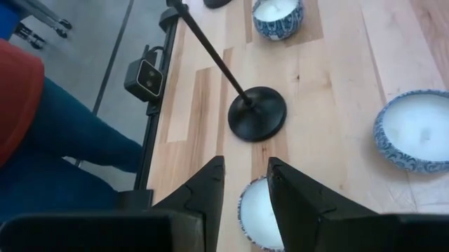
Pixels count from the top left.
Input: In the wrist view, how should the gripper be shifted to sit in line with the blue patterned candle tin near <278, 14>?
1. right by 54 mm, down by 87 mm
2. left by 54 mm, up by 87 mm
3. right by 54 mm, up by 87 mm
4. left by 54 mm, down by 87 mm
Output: 3
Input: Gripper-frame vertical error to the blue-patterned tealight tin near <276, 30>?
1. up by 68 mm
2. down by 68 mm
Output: 1
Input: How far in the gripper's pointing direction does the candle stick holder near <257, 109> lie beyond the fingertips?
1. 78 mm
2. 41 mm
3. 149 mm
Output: 3
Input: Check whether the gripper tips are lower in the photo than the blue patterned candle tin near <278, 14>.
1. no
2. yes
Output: 2
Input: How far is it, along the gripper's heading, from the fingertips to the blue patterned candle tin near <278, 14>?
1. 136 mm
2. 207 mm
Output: 2
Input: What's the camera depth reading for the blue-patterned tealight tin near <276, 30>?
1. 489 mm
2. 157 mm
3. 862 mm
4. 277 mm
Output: 4
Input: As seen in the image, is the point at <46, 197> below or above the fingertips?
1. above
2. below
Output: 2
